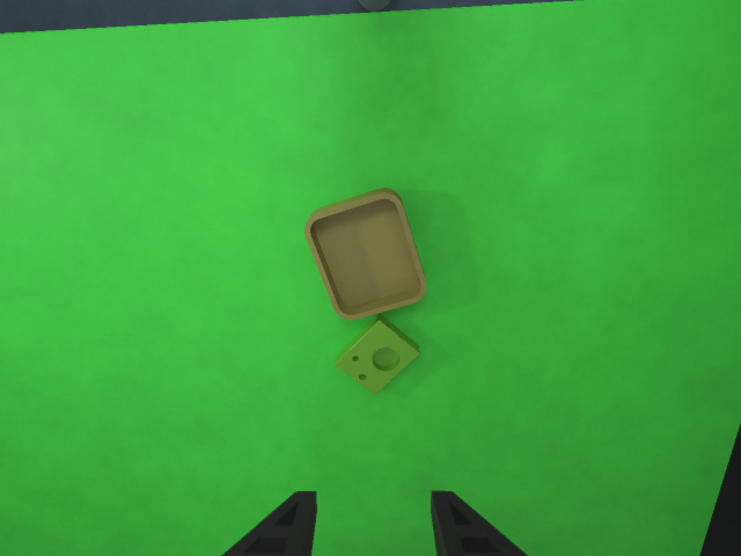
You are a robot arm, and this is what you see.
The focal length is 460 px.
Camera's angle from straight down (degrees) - 22 degrees
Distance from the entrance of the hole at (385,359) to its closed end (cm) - 1.0 centimeters
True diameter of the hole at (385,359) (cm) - 2.9 centimeters
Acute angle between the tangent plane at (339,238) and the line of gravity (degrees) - 90 degrees
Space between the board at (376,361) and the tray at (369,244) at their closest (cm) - 1.2 centimeters
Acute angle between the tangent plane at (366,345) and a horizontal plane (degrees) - 1 degree
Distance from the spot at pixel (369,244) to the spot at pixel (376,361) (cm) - 13.2 centimeters
